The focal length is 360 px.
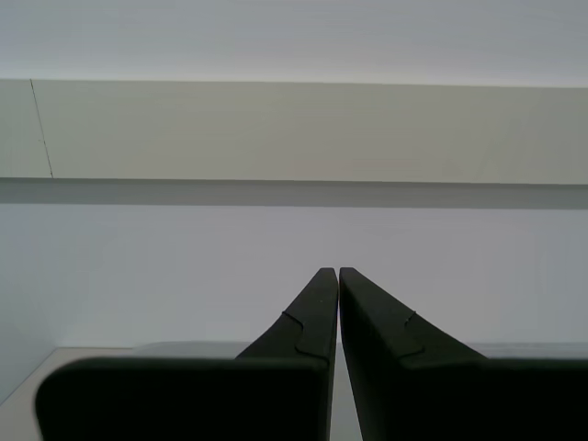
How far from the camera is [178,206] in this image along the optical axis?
528 mm

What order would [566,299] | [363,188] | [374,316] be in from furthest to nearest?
1. [566,299]
2. [363,188]
3. [374,316]

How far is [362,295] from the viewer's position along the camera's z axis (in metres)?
0.083

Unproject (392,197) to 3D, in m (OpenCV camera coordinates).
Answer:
(0.134, -0.039, 0.529)

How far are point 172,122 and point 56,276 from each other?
1.077 ft

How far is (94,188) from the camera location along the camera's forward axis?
1.688 ft

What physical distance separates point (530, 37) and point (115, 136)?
20.42 inches

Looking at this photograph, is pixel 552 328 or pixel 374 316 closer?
pixel 374 316

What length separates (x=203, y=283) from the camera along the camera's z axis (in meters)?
0.571

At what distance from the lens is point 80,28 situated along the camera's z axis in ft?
1.395

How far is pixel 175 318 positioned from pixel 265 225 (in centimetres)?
22.2

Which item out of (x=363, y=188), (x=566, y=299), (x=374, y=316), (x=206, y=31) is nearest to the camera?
(x=374, y=316)

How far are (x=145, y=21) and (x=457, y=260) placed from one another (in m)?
0.545

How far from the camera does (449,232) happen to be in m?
0.551

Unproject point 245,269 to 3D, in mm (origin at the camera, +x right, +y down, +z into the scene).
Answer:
(-87, 72, 566)

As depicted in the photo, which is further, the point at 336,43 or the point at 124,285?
the point at 124,285

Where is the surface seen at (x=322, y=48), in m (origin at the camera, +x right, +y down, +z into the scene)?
(0.025, -0.213, 0.435)

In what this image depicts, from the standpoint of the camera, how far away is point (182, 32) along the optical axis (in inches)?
16.86

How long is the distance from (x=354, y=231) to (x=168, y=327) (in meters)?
0.344

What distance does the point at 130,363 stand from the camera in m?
0.033

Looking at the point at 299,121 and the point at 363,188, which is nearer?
the point at 299,121

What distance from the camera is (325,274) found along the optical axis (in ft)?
0.324

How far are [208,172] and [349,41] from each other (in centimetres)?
23.7
